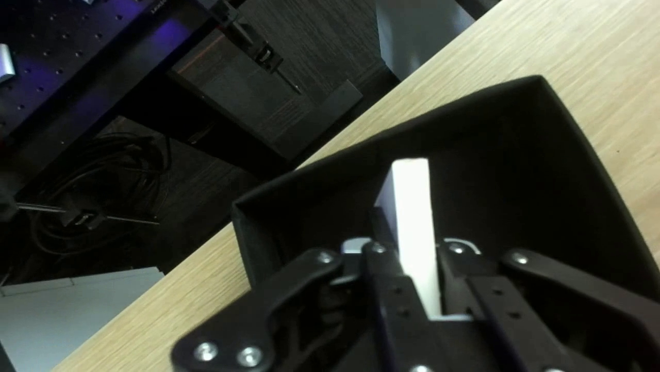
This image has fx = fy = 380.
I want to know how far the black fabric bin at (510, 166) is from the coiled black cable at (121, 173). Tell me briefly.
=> ~50.2 cm
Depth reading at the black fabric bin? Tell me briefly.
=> About 21.9 cm.
